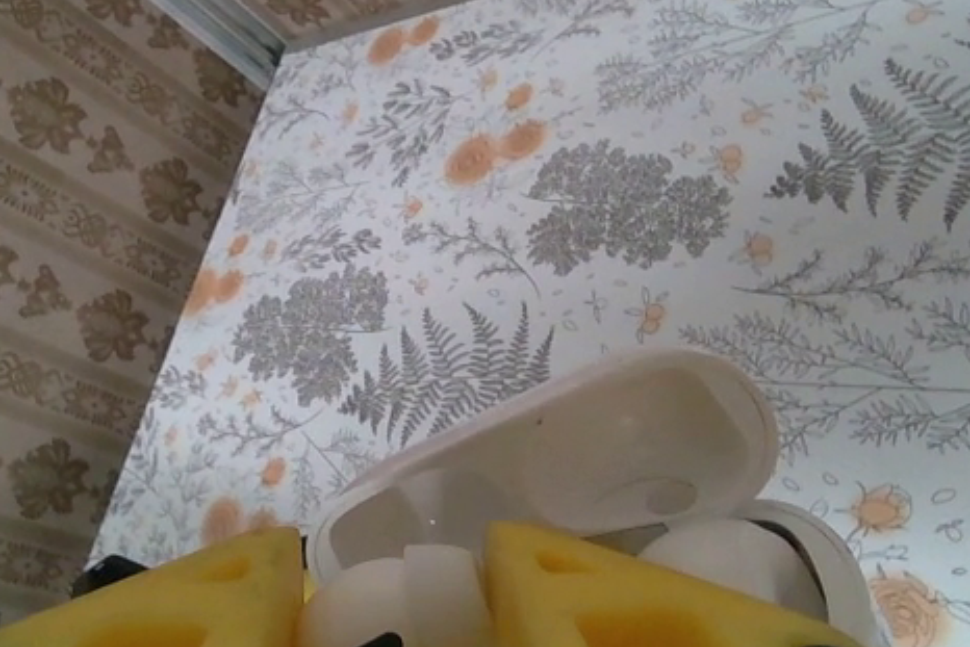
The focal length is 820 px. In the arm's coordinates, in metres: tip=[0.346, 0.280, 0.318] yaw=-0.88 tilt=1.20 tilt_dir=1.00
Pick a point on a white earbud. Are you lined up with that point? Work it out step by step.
White earbud: pixel (384, 629)
Going straight down, the gripper lands at: (393, 562)
Offset right in the image ≈ 0.002 m
Offset up in the image ≈ -0.008 m
Image right, in the arm's axes = (cos(yaw), sin(yaw)) = (cos(-0.88), sin(-0.88)) = (0.637, -0.771)
Image up, in the arm's axes = (-sin(yaw), cos(yaw)) = (0.771, 0.637)
Move = offset right * image right + offset up * image up = 0.002 * (0.637, -0.771) + (-0.008) * (0.771, 0.637) = (-0.005, -0.007) m
Target = tip + move = (0.346, 0.280) + (-0.005, -0.007) = (0.341, 0.273) m
Distance to move = sqrt((-0.005)^2 + (-0.007)^2) = 0.009 m
Lined up (within 0.02 m)? 0.009 < 0.02, so yes
